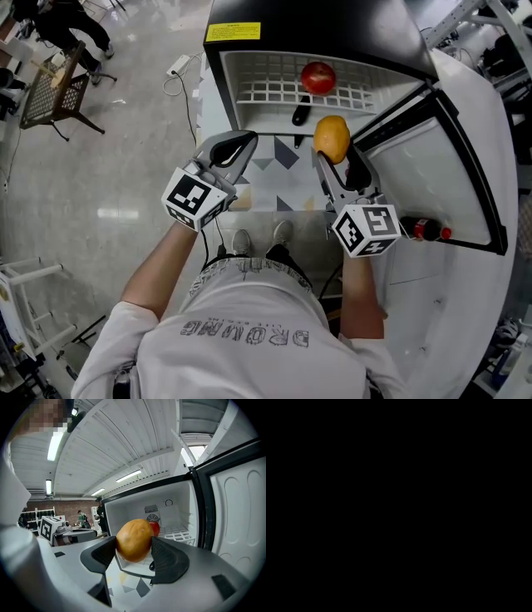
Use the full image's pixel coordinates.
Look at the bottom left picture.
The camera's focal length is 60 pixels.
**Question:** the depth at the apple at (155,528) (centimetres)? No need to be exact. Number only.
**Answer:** 23

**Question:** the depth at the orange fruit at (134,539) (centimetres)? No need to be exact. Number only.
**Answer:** 8

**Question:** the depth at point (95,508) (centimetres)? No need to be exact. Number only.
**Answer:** 431

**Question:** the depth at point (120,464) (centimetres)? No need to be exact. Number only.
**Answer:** 213

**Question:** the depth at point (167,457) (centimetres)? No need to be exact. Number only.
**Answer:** 194

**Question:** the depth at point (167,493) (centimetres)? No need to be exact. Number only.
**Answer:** 27

